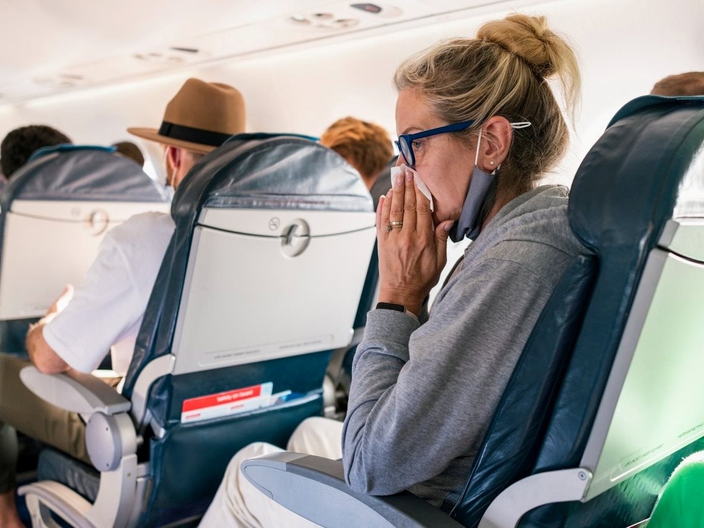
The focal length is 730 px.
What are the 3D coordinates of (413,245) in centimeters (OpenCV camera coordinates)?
(14, -4, 168)

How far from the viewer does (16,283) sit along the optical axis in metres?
3.34

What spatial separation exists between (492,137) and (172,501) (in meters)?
1.59

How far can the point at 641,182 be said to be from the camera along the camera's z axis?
1172mm

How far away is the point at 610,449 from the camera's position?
1.28 m

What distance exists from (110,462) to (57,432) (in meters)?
0.51

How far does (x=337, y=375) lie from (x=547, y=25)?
1758 millimetres

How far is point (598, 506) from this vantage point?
143cm

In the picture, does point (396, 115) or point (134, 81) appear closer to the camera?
point (396, 115)

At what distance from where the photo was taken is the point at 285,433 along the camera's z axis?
272 centimetres

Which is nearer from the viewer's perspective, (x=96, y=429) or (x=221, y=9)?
(x=96, y=429)

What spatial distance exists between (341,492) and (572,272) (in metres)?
0.67

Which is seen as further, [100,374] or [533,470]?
[100,374]

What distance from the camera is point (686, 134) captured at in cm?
119

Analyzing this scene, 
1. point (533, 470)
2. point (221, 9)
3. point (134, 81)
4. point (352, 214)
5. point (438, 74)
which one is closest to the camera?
point (533, 470)

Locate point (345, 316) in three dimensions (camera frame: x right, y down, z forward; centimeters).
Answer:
(-2, 20, 275)

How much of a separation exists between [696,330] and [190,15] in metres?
4.18

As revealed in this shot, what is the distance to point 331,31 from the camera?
16.2ft

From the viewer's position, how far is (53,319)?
7.95 feet

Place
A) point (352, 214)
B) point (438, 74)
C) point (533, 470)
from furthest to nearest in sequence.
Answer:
point (352, 214) → point (438, 74) → point (533, 470)

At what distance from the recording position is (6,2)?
194 inches

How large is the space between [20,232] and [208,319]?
145 centimetres

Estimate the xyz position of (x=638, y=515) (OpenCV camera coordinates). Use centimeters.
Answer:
(64, 56, 162)
